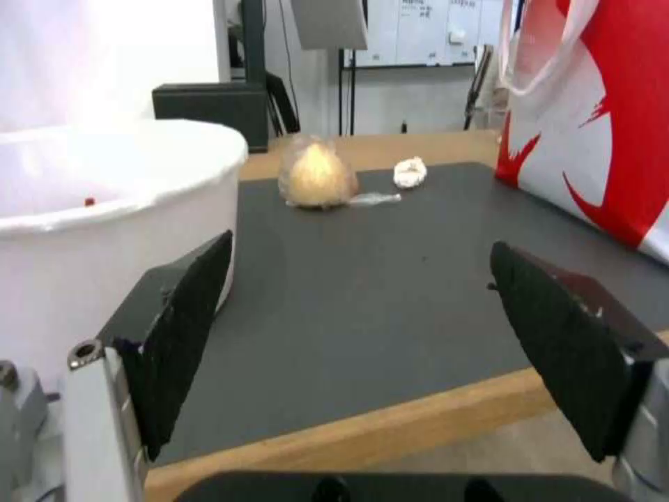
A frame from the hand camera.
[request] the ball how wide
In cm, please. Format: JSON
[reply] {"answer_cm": 9.5}
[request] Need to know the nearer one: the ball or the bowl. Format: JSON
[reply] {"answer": "bowl"}
